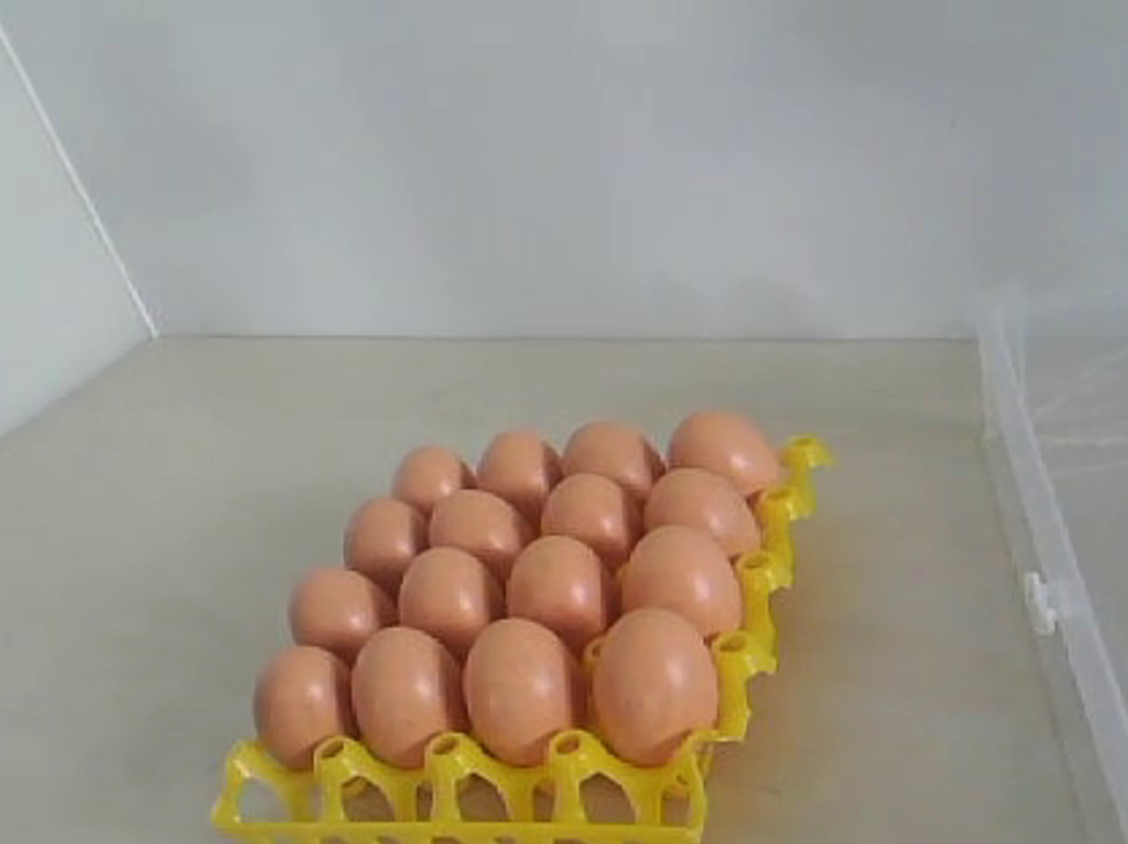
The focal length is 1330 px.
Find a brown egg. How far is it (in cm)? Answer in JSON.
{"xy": [655, 683], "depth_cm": 45.0}
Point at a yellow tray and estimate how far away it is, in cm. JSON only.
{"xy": [390, 812], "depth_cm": 49.6}
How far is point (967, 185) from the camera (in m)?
0.644
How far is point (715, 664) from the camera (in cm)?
47.2
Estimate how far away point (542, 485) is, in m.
0.583
